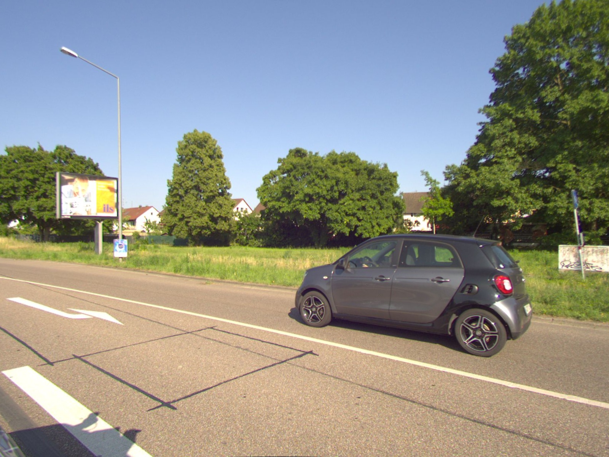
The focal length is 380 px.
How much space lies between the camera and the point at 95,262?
19.3 metres

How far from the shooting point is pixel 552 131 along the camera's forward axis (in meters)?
35.7

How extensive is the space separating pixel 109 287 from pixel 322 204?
25.7 meters

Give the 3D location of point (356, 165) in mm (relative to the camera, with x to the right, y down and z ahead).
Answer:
(5220, -6144, 38628)

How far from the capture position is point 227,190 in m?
50.6

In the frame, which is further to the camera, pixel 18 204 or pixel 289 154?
pixel 18 204

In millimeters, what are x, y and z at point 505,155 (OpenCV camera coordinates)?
(17060, -6002, 33520)

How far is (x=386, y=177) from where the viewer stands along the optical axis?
37.5 m

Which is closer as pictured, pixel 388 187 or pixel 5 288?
pixel 5 288

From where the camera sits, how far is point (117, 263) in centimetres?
1859

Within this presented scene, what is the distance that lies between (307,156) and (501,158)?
1899 centimetres

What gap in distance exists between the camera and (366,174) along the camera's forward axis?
39270 millimetres

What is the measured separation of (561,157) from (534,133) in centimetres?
767

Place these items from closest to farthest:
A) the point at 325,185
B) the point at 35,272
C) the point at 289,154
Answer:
1. the point at 35,272
2. the point at 325,185
3. the point at 289,154

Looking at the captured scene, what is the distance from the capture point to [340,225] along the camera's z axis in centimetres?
4063

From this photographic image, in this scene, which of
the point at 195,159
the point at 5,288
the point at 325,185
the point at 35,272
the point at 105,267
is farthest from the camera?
the point at 195,159

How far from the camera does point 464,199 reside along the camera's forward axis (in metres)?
38.9

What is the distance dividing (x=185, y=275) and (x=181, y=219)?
3443 centimetres

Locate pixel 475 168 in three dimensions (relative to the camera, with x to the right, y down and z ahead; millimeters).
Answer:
(16147, -5560, 37105)

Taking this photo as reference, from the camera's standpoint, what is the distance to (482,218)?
3693 centimetres

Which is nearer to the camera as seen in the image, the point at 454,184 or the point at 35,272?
the point at 35,272

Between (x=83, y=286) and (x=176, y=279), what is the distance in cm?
334

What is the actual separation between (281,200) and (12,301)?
30788 millimetres
